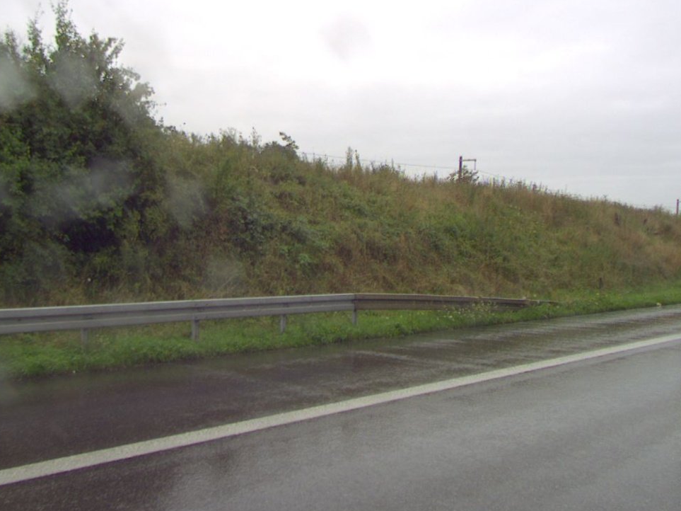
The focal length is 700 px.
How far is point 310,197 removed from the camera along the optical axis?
22318mm

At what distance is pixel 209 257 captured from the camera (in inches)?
623

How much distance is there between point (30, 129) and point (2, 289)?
323 centimetres

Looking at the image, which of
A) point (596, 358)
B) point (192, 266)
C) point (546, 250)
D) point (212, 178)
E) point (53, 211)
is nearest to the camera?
point (596, 358)

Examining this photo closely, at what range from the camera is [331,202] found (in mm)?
22584

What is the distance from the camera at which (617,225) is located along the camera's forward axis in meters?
38.8

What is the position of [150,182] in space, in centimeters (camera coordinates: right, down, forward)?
(-391, -147, 1413)

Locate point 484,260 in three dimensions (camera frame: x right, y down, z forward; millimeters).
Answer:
(4844, 168, 25422)

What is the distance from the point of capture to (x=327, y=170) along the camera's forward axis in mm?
25994

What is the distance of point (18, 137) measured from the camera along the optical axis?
40.9 feet

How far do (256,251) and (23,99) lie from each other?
23.1 ft

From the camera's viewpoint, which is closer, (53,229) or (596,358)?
(596,358)

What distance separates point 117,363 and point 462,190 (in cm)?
2467

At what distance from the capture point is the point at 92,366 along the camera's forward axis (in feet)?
29.1

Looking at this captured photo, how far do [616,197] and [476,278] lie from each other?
2706cm

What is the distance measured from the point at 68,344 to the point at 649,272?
102 ft

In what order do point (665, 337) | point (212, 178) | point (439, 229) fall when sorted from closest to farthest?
point (665, 337)
point (212, 178)
point (439, 229)

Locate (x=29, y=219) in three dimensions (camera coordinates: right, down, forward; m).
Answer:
(-5.55, -0.63, 11.87)

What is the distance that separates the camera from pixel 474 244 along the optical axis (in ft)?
86.9

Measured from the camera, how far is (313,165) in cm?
2333

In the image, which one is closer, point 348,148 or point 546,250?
point 348,148

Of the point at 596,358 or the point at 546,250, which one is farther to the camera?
the point at 546,250

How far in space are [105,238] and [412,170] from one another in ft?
61.6
